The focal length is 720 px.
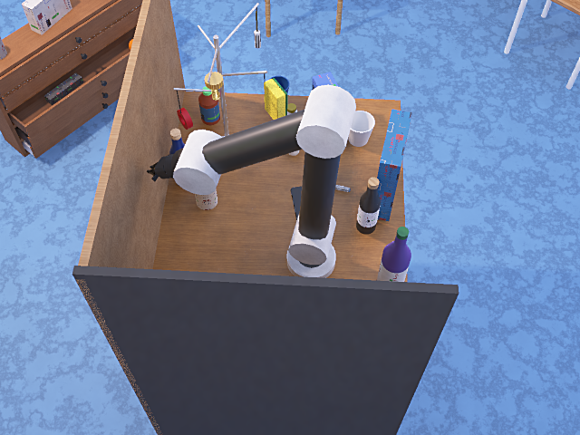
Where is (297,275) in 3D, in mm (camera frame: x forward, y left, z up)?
(2057, -22, -165)

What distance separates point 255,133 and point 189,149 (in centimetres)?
18.8

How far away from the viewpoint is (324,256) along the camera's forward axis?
6.394 ft

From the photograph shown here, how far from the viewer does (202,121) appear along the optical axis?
239.8 centimetres

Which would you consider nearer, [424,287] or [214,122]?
[424,287]

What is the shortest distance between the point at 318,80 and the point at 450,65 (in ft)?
5.734

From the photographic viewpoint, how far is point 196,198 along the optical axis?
217.0 centimetres

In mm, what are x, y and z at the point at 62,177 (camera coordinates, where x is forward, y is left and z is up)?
(3403, 1081, 191)

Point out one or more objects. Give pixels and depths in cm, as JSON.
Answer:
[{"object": "box", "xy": [391, 160], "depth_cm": 196.3}, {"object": "cup", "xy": [361, 128], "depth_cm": 236.0}]

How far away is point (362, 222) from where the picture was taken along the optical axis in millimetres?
2113

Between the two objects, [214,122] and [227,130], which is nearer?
[227,130]

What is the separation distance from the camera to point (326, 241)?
194.9 cm

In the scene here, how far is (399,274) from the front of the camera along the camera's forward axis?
192.5 centimetres

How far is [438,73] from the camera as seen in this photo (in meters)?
3.774

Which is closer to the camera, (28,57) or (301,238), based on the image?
(301,238)

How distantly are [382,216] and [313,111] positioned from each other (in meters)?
0.713

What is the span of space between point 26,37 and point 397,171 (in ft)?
6.567

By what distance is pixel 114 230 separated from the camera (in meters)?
1.664
